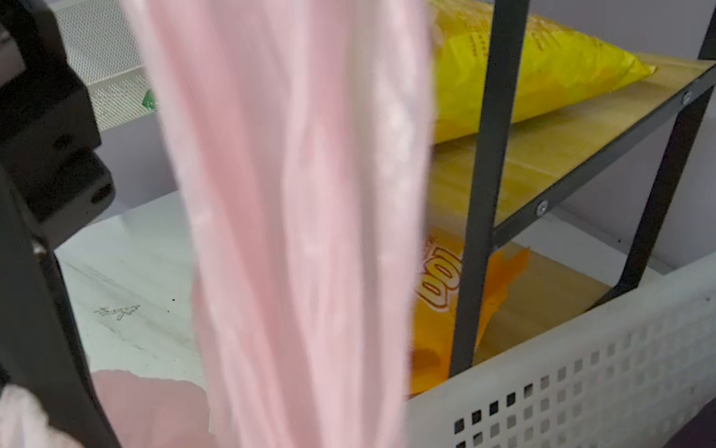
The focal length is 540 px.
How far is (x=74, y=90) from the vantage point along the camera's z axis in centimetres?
11.8

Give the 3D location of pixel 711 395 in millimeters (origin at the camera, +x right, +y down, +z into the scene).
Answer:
(200, 99, 385)

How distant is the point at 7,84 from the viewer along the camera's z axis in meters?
0.109

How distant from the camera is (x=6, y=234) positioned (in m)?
0.085

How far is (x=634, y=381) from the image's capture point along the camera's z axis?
1.138 feet

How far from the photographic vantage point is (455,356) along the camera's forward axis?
319 mm

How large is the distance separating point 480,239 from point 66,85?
0.652 feet

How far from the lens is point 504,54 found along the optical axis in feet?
0.746

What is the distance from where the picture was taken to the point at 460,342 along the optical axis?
31.1cm

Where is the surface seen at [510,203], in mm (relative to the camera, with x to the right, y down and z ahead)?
(66, -7, 287)

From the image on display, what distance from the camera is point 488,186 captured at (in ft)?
0.841

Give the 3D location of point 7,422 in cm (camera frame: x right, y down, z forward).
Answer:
(-6.0, 3.2, 7.9)

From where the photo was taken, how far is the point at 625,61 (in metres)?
0.330
